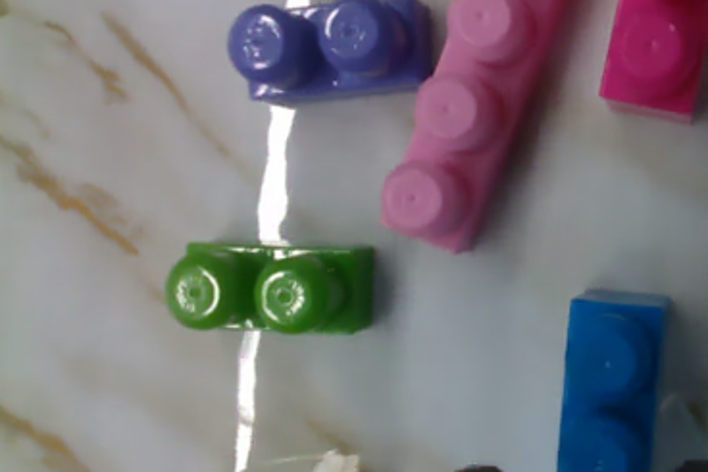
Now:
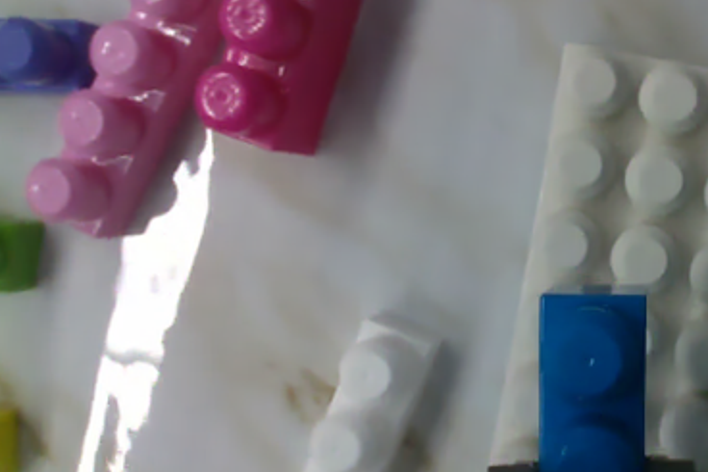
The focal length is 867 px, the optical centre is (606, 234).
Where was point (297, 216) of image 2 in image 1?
[680, 199]
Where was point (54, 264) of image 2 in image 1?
[391, 297]
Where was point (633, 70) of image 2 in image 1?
out of view
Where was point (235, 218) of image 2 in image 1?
[606, 211]
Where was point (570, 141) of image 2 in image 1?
out of view
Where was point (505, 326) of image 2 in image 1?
out of view
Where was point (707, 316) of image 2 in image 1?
out of view
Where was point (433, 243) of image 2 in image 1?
out of view
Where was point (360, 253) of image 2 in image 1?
out of view
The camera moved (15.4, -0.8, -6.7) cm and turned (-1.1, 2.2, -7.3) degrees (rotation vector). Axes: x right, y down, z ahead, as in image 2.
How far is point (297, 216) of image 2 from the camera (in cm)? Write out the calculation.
In image 1: (680, 199)
Lens distortion: small
With the camera's turn undone = (680, 199) rotated by (1.1, -2.2, 7.3) degrees = (652, 190)
Disparity in x = 652 - 297 = 355 px
Pixels from centre = 652 - 606 = 46 px
Depth = (focal length * move right - pixels from centre * move ahead) / disparity = (867 * 15.4 - 46 * (-6.7)) / 355 = (13351.8 - (-308.2)) / 355 = 13660 / 355 = 38.5 cm
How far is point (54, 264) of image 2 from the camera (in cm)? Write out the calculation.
In image 1: (391, 297)
Lens distortion: small
With the camera's turn undone = (391, 297) rotated by (1.1, -2.2, 7.3) degrees = (350, 251)
Disparity in x = 350 - 54 = 296 px
Pixels from centre = 350 - 606 = -256 px
Depth = (focal length * move right - pixels from centre * move ahead) / disparity = (867 * 15.4 - (-256) * (-6.7)) / 296 = (13351.8 - 1715.2) / 296 = 11636.6 / 296 = 39.3 cm
